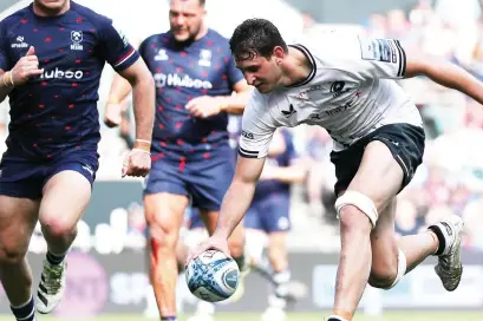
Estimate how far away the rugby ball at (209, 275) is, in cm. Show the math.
Opposite edges: (185, 275), (239, 275)
Actual span ≈ 30.4 cm
Span in pixels = 239 - 185 = 54 px
Focal length ≈ 2540 px
Depth = focal length * actual span / span in pixels = 2540 * 30.4 / 54 = 1429.9 cm
